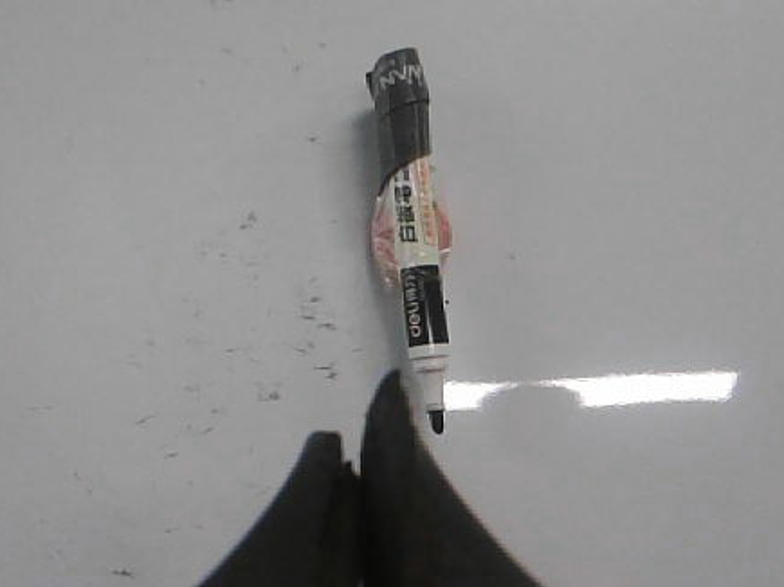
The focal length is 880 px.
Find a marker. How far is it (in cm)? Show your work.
Location: (406, 243)
Edge pixels: (405, 49), (415, 369)
Size in pixels = sqrt((415 - 405)^2 + (369 - 49)^2) = 320 px
True size: about 11.6 cm
Distance = focal length * true size / size in pixels = 880 * 11.6 / 320 = 31.9 cm
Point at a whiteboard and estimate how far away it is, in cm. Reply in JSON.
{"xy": [26, 170], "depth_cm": 34.3}
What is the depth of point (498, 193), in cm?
34.1
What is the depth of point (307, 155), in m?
0.34
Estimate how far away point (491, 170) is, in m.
0.34
